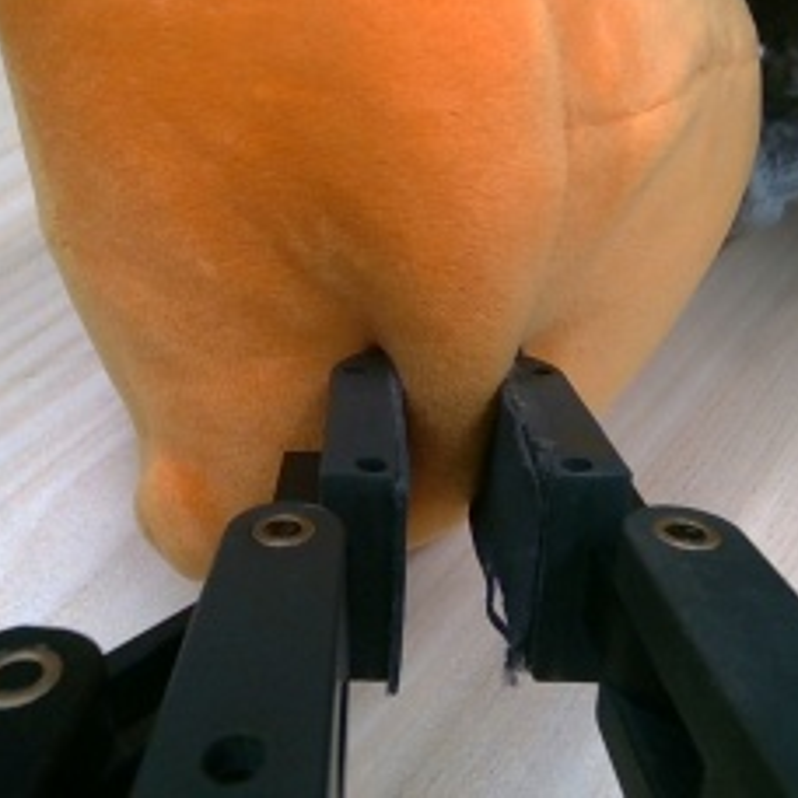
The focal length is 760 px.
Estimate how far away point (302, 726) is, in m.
0.049
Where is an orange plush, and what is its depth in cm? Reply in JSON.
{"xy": [404, 155], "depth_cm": 9.1}
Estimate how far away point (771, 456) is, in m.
0.168
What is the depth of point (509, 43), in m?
0.089
